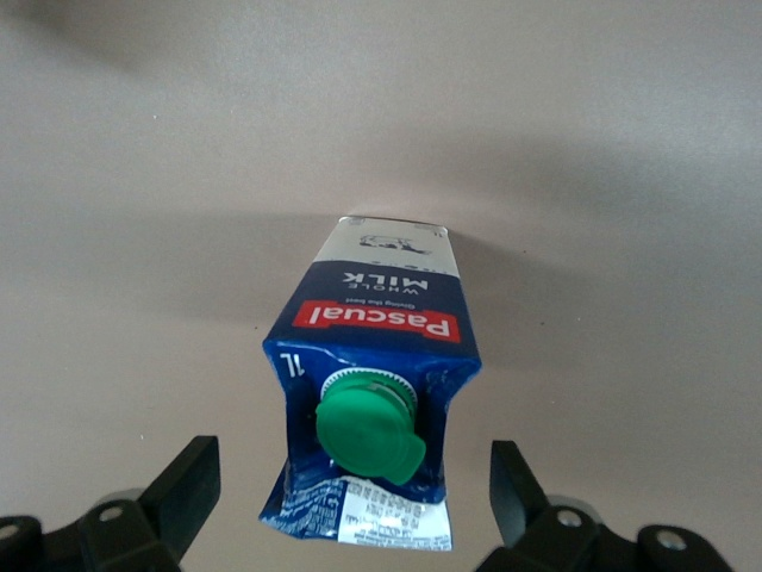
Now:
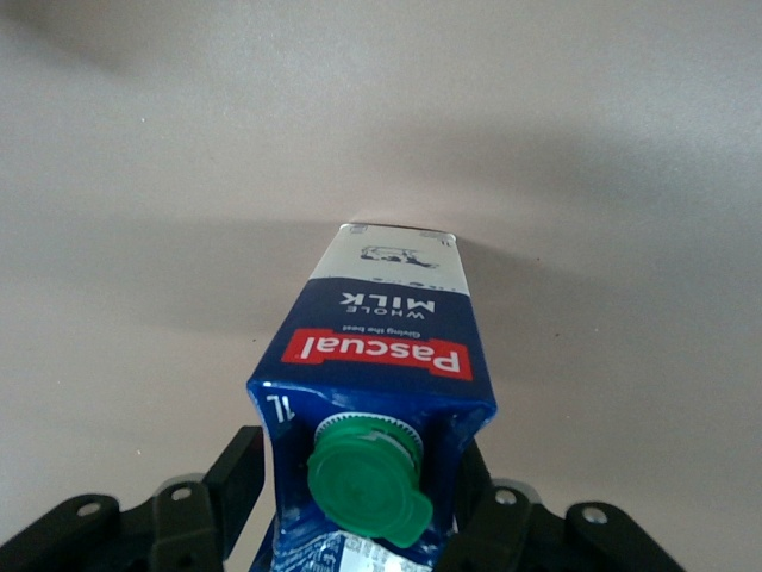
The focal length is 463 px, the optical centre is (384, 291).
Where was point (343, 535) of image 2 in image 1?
[346, 480]
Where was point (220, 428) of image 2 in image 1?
[222, 413]
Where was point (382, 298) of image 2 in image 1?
[380, 277]
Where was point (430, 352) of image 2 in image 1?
[423, 320]
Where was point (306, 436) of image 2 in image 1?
[314, 391]
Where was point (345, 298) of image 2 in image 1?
[347, 277]
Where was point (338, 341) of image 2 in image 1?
[342, 310]
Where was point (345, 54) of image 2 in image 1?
[346, 58]
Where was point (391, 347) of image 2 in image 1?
[389, 315]
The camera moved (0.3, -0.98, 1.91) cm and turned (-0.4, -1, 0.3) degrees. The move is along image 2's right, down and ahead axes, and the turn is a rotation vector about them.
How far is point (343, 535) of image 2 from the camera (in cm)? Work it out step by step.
In image 1: (346, 480)
Lens distortion: small
Without the rotation = (346, 480) rotated by (0.4, 1, -0.3) degrees = (355, 476)
Disparity in y = 476 − 535 = -59 px
Pixels from centre = 476 − 291 = 185 px
Depth = (focal length × move down − pixels from centre × move ahead) ÷ disparity = (463 × (-0.98) − 185 × 1.91) ÷ (-59) = (-453.74 − 353.35) ÷ (-59) = -807.09 ÷ (-59) = 13.7 cm
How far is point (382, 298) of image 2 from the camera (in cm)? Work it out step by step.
In image 1: (380, 277)
Lens distortion: small
Without the rotation = (380, 277) rotated by (0.4, 1, -0.3) degrees = (388, 274)
Disparity in y = 274 − 298 = -24 px
Pixels from centre = 274 − 291 = -17 px
Depth = (focal length × move down − pixels from centre × move ahead) ÷ disparity = (463 × (-0.98) − (-17) × 1.91) ÷ (-24) = (-453.74 − (-32.47)) ÷ (-24) = -421.27 ÷ (-24) = 17.6 cm
